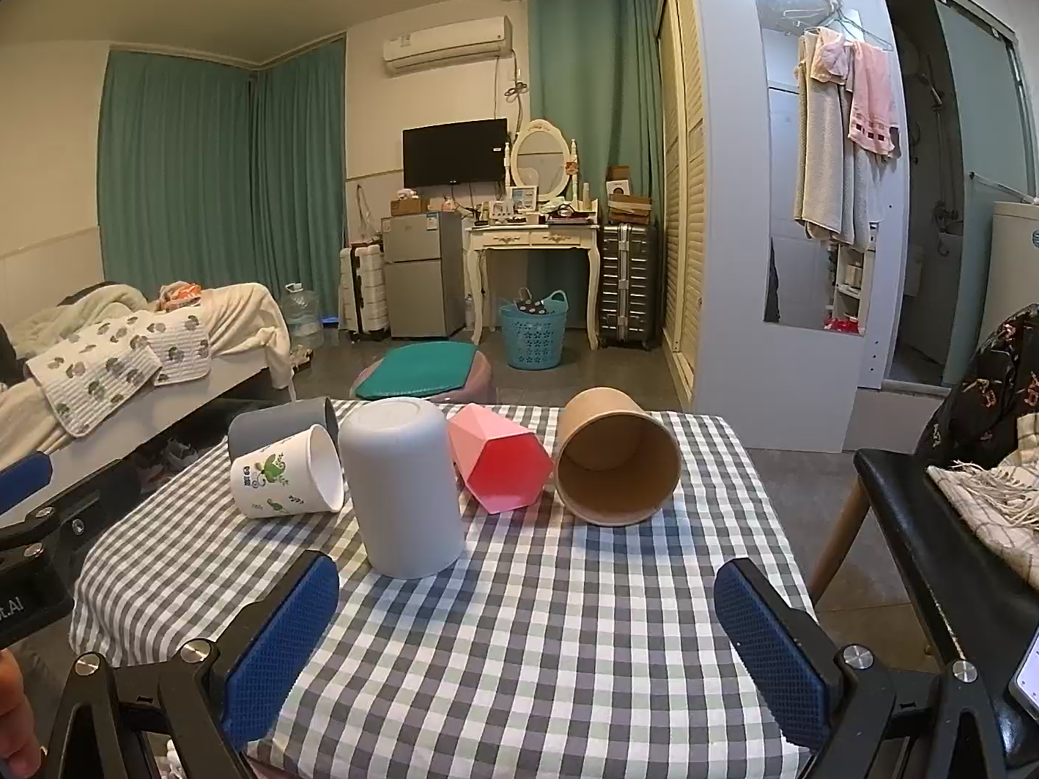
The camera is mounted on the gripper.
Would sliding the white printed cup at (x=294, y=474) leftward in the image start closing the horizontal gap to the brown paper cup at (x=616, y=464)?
No.
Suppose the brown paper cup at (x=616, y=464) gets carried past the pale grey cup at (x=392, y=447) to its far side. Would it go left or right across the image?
Left.
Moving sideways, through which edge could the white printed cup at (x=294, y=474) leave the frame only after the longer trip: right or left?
Right.
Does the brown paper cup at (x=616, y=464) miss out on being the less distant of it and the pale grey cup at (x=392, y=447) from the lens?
Yes.
